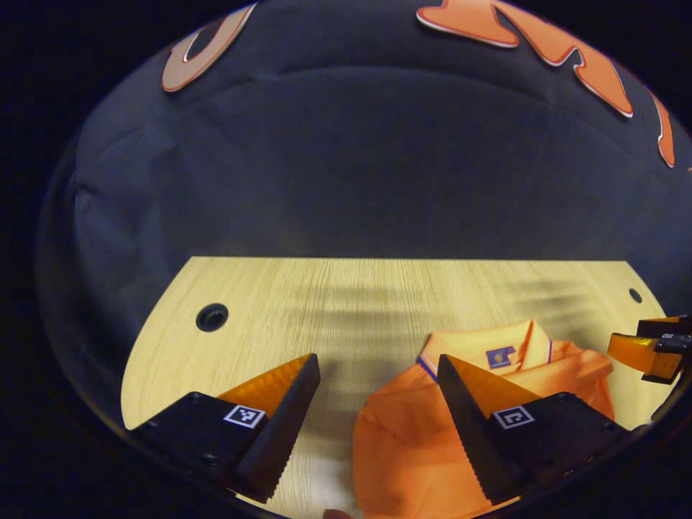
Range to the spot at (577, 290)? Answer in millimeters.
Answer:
Maybe 261 millimeters.
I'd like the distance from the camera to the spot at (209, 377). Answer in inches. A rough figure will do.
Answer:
Maybe 9 inches.
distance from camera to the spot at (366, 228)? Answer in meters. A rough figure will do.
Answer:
I'd say 0.33 meters.
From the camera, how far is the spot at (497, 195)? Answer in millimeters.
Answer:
That's 264 millimeters.
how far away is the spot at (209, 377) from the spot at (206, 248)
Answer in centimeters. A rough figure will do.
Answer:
Somewhere around 28 centimeters.
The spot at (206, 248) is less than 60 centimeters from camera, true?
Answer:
yep
